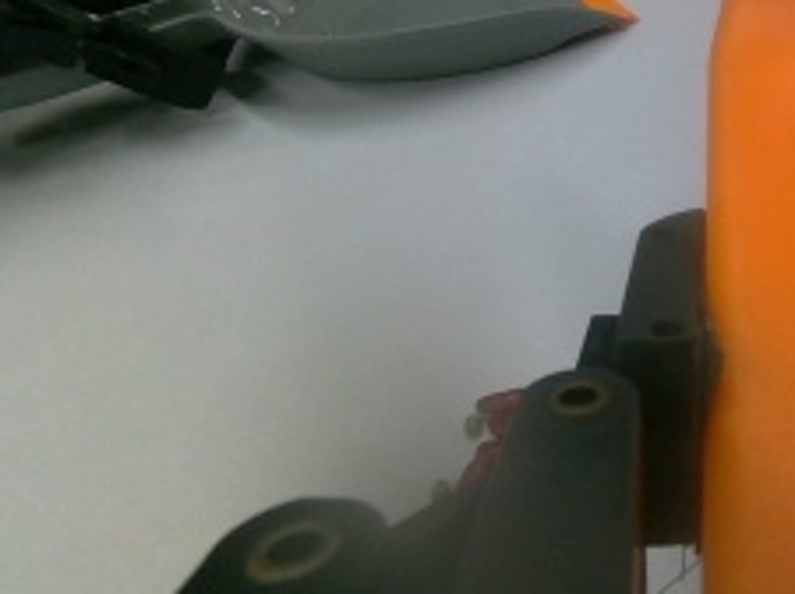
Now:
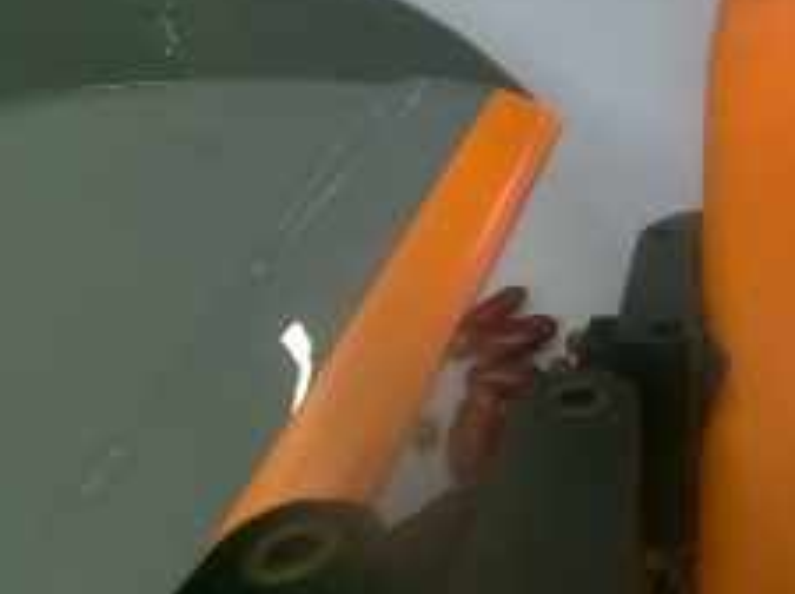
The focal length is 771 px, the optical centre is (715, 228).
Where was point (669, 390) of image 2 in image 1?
on the gripper
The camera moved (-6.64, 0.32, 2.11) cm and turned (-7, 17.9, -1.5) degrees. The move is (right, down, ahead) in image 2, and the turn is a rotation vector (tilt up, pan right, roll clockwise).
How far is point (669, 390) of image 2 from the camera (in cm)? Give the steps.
Match in image 1: it moves with the camera, so can't triangulate
Estimated depth ≈ 7.8 cm
